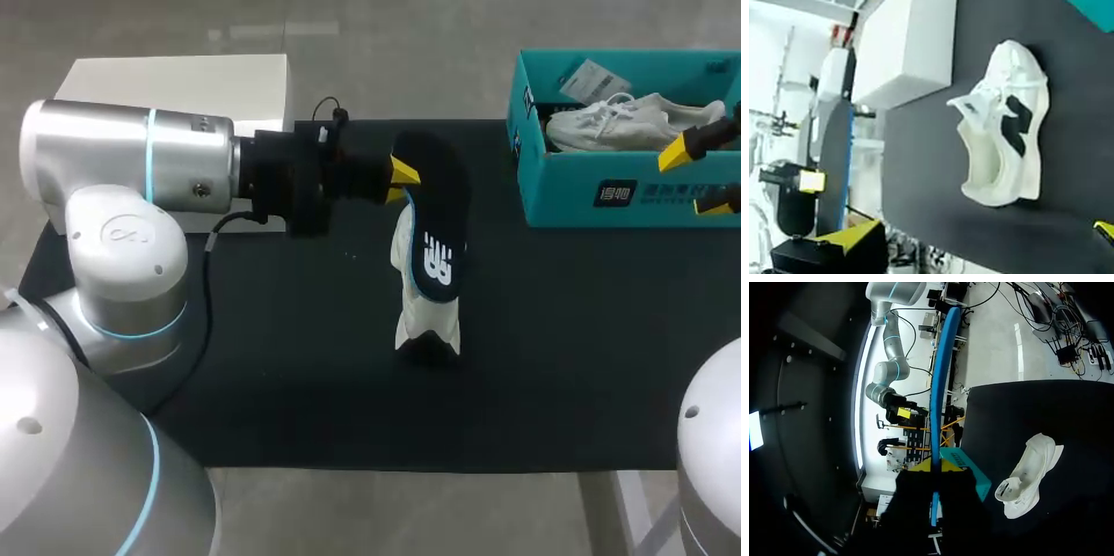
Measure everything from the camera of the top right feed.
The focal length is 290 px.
Tell me whether the point at <823, 258> is closer to the camera than the shoe near <1005, 138>. Yes or no? -> Yes
Of the point at <760, 158> and the point at <794, 31>, which is a longer way from the camera? -> The point at <794, 31>
How much farther away does the point at <881, 49> sit than the point at <972, 216>? Give it in centimetres. -> ~17.4 cm
Let me know the depth of the point at <795, 36>. Give it in centimetres. -> ~440.7 cm
Looking at this photo, what's the depth of the point at <830, 203>? Give it in centimetres. -> ~32.3 cm
